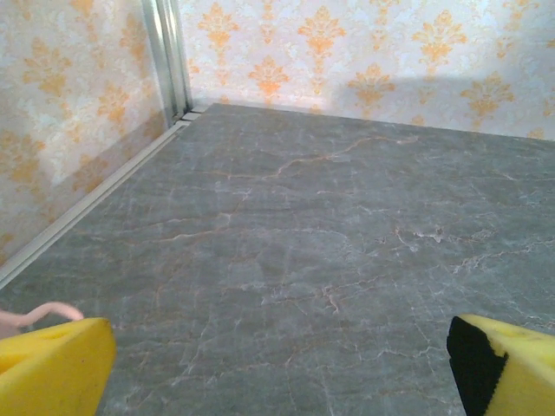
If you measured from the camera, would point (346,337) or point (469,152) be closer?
point (346,337)
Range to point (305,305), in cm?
22.5 cm
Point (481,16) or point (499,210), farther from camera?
point (481,16)
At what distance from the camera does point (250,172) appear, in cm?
35.4 cm
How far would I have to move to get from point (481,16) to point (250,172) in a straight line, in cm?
31.1 cm
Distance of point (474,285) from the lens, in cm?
23.5 cm
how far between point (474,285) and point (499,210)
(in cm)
10.3 cm
